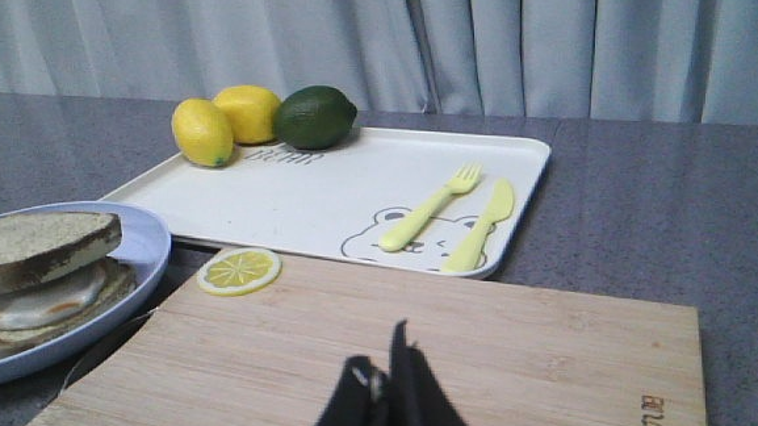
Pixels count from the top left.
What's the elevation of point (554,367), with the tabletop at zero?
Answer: 1.7 cm.
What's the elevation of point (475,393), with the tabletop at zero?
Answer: 1.7 cm.
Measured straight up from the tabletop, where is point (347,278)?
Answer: 1.7 cm.
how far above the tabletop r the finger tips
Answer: 17.2 cm.
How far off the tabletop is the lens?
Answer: 25.6 cm.
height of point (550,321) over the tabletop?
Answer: 1.8 cm.
